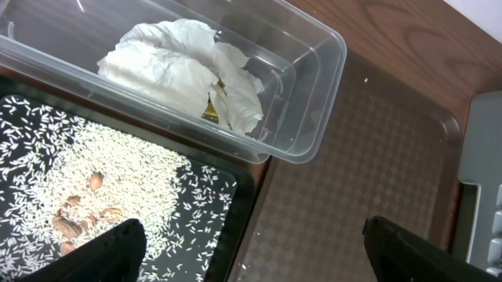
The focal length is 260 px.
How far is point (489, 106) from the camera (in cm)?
41.6
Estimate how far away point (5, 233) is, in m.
0.23
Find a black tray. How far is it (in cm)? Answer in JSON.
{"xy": [232, 175], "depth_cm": 29.9}
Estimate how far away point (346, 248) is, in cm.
34.1
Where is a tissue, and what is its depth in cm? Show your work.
Position in the image: (168, 62)
Opposite edges: (123, 36), (256, 96)
Apparent span = √((256 - 123)² + (96 - 36)²) = 146 px
Physical span ≈ 13.5 cm
Depth = focal length × physical span / apparent span = 260 × 13.5 / 146 = 24.0 cm
